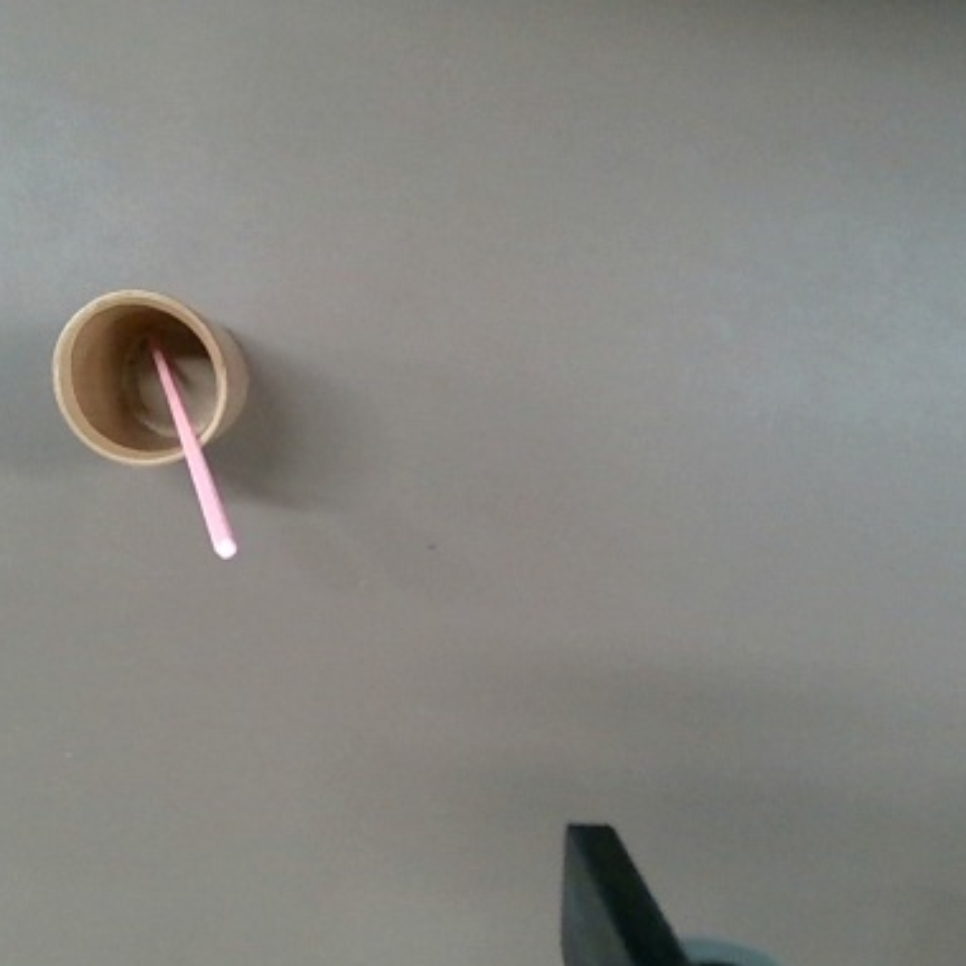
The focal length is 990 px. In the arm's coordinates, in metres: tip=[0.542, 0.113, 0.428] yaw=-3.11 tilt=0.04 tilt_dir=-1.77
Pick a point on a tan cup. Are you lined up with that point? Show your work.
Tan cup: at (108, 390)
Where the gripper would land: (318, 536)
Error right in the picture ~ -0.112 m
Error up in the picture ~ 0.088 m
Picture right, in the arm's axes = (cos(yaw), sin(yaw)) = (cos(-3.11), sin(-3.11)) = (-1.000, -0.032)
Picture up, in the arm's axes = (-sin(yaw), cos(yaw)) = (0.032, -1.000)
Move = error right * picture right + error up * picture up = -0.112 * (-1.000, -0.032) + 0.088 * (0.032, -1.000) = (0.115, -0.084) m
New position = tip + move = (0.542, 0.113) + (0.115, -0.084) = (0.657, 0.029) m
Length of the move = sqrt(0.115**2 + (-0.084)**2) = 0.142 m
Lined up (within 0.02 m)? 0.142 >= 0.02, so no
